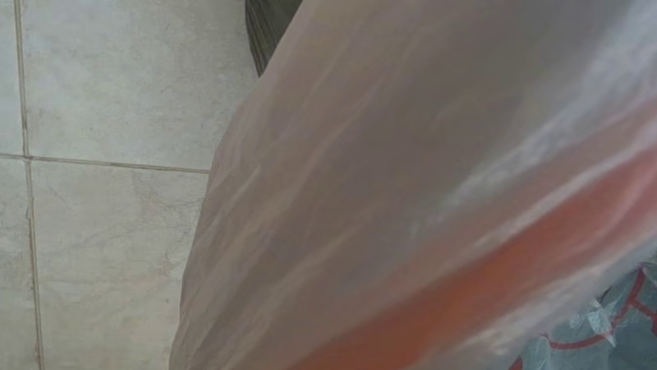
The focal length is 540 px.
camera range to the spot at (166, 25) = 292 mm.
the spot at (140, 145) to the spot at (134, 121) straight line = 17 mm.
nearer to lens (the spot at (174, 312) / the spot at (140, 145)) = The spot at (140, 145).
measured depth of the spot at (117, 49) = 291 mm.
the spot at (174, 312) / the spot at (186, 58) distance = 201 mm.
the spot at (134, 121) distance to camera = 314 mm.
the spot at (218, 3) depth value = 294 mm.
